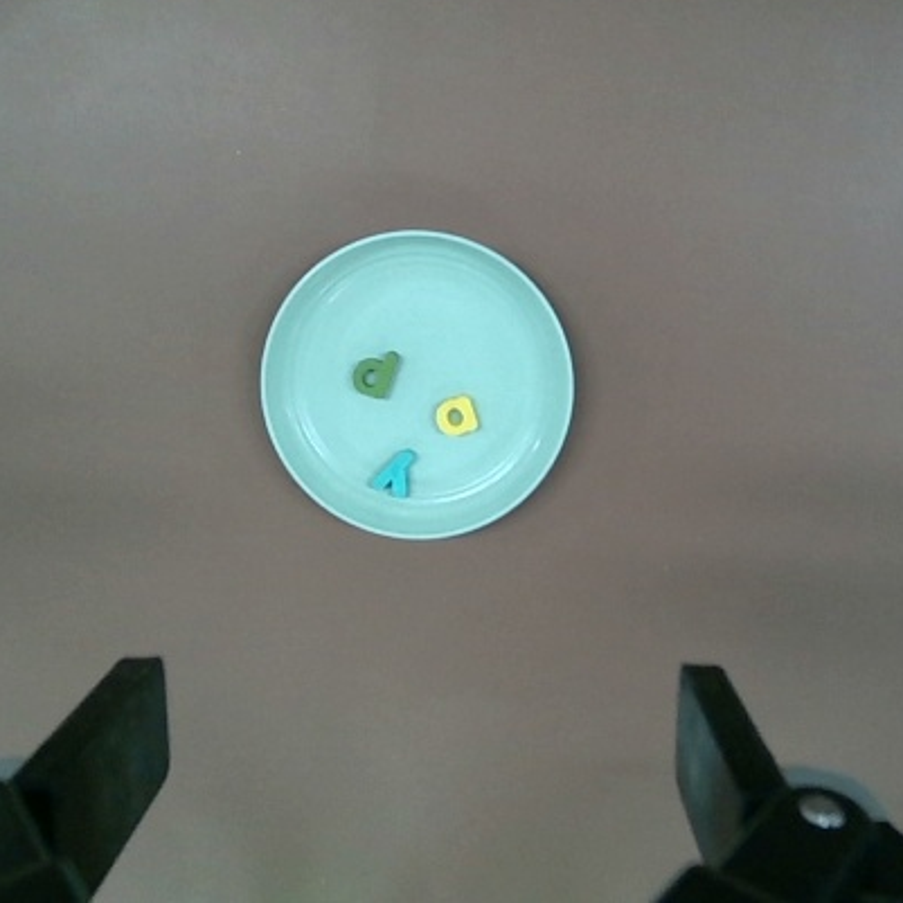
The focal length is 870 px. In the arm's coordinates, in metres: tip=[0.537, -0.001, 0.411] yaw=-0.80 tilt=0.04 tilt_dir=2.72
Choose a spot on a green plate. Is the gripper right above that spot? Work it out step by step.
Green plate: pixel (359, 305)
Spot straight below the gripper: (490, 374)
Gap right in the image ~ -0.084 m
Gap up in the image ~ 0.047 m
Image right, in the arm's axes = (cos(yaw), sin(yaw)) = (cos(-0.80), sin(-0.80)) = (0.697, -0.717)
Image up, in the arm's axes = (-sin(yaw), cos(yaw)) = (0.717, 0.697)
Move = gap right * image right + gap up * image up = -0.084 * (0.697, -0.717) + 0.047 * (0.717, 0.697) = (-0.025, 0.093) m
Target = tip + move = (0.537, -0.001) + (-0.025, 0.093) = (0.512, 0.092) m
Distance to move = sqrt((-0.025)**2 + 0.093**2) = 0.096 m
Lined up (within 0.02 m)? 0.096 >= 0.02, so no
